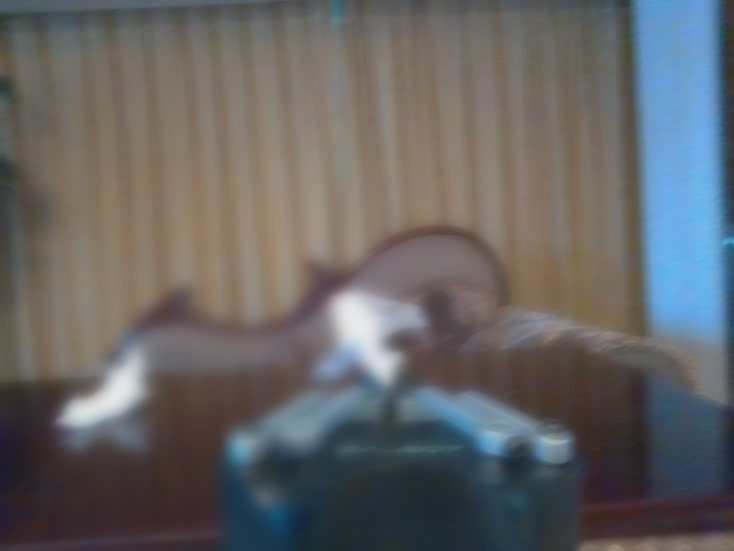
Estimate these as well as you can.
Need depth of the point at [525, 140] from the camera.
Depth: 2.46m.
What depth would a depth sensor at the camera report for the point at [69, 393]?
About 0.62m.
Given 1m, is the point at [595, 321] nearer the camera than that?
no
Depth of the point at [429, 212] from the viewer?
Close to 2.46m.
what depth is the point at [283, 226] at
Roughly 2.41m from the viewpoint.
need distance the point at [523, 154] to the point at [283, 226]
They're about 1.37m apart.
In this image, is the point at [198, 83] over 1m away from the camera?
yes
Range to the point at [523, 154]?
Around 2.46m.
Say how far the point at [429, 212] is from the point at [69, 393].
Straight line: 2.06m.
